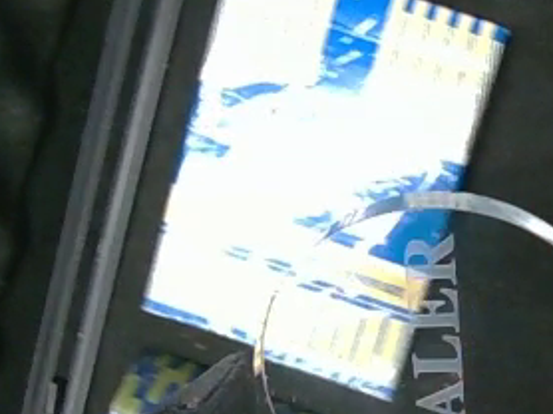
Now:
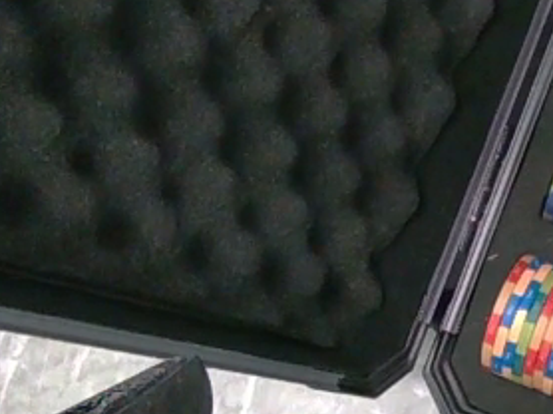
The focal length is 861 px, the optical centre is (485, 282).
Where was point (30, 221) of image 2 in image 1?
out of view
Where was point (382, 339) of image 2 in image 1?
out of view
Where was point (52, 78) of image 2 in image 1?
out of view
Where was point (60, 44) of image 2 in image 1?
out of view
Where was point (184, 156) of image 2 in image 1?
out of view
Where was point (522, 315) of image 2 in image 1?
out of view
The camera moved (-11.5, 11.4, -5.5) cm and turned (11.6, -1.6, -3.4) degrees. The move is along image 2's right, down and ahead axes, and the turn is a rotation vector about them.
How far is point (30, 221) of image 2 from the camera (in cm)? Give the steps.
Same point in image 1: out of view, so can't triangulate
Estimated depth: about 19.6 cm
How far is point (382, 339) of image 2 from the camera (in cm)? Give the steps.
Same point in image 1: out of view, so can't triangulate
Estimated depth: about 26.9 cm
